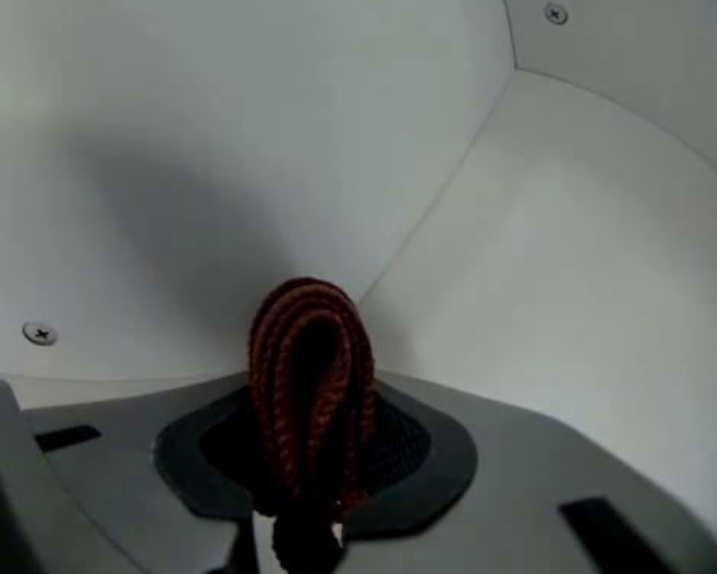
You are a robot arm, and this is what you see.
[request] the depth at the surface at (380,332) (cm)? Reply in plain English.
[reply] Close to 17.7 centimetres.
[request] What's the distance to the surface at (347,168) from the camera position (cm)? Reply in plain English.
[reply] Close to 9.9 centimetres.
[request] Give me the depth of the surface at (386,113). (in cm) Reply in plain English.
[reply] That's 9.1 centimetres.
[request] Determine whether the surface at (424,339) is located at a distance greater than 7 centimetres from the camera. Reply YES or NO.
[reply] YES
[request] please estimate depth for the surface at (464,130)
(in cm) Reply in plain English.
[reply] That's 12.8 centimetres.
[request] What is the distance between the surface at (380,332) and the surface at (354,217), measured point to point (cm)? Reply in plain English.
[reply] They're about 9.3 centimetres apart.
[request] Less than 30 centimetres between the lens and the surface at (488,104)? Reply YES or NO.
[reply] YES
